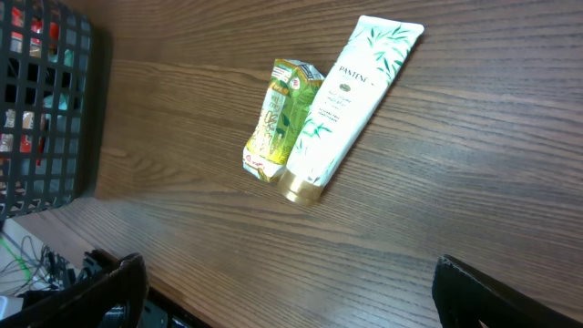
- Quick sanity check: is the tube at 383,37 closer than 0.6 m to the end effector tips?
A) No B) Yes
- B)
